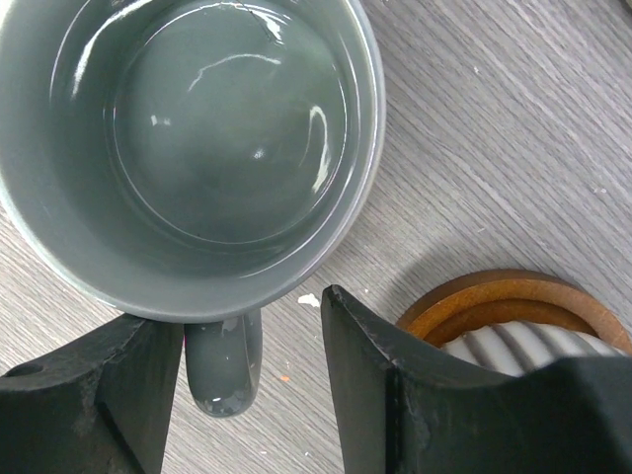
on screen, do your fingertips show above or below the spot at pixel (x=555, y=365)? above
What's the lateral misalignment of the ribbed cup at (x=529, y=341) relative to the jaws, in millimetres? 98 right
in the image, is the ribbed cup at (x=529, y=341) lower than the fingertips yes
